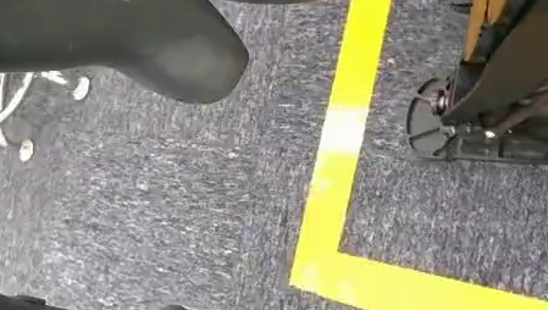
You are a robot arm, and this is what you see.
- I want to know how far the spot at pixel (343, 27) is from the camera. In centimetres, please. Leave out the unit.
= 74.8
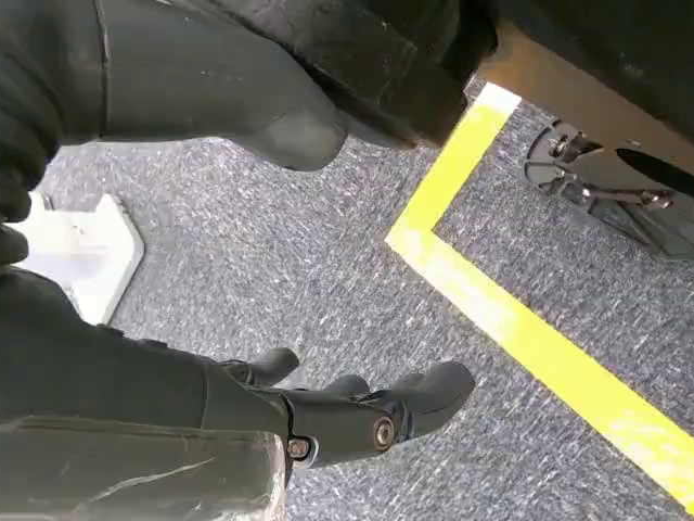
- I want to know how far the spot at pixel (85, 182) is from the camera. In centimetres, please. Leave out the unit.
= 145.1
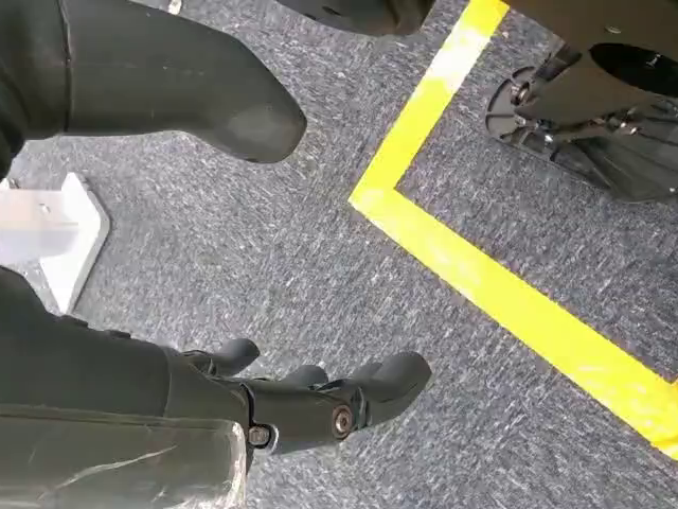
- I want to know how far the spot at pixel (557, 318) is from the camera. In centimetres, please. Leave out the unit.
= 55.4
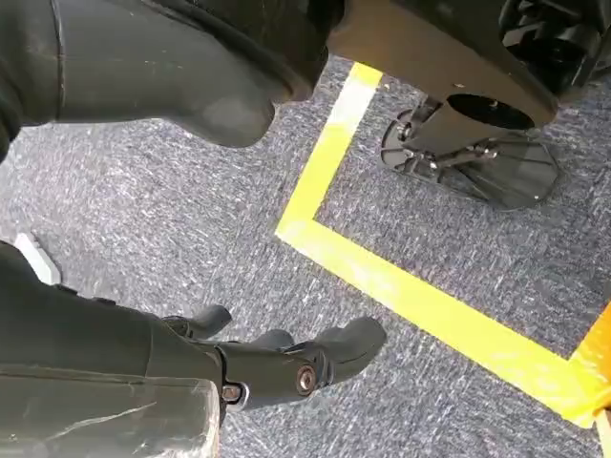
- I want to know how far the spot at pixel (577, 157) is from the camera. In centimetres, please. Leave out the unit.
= 53.5
